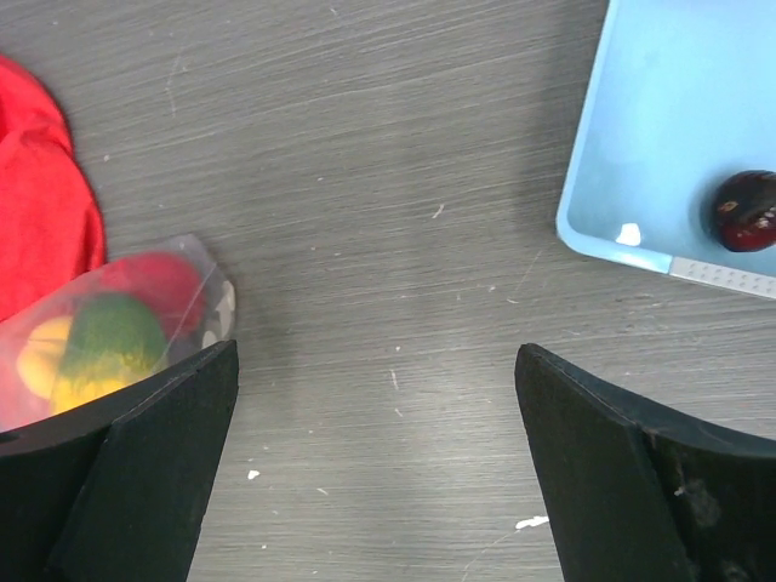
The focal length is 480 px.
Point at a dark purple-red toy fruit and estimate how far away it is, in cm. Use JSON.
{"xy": [743, 210], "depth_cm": 28.6}
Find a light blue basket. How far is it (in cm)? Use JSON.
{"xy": [655, 109], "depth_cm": 33.2}
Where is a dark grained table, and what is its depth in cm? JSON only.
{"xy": [388, 181], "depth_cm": 38.0}
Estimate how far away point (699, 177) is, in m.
0.33
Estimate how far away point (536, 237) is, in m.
0.35
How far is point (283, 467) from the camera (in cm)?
40.4
